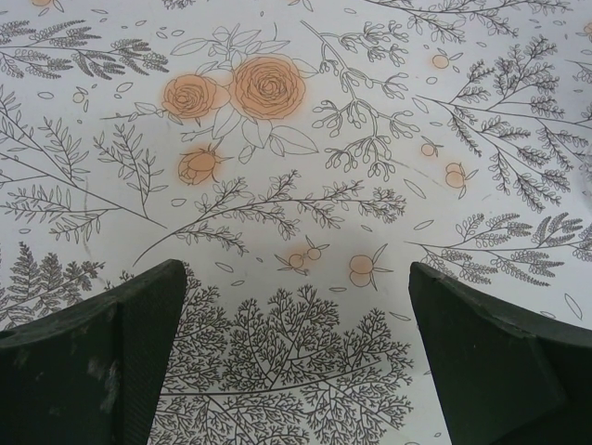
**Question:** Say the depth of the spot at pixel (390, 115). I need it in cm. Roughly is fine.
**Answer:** The depth is 19 cm.

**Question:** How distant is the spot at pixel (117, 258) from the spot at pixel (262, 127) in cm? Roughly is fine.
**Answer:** About 9 cm, straight-line.

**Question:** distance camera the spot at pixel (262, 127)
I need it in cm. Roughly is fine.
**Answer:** Looks like 19 cm.

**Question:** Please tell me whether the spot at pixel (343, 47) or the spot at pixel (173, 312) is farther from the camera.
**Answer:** The spot at pixel (343, 47) lies farther out.

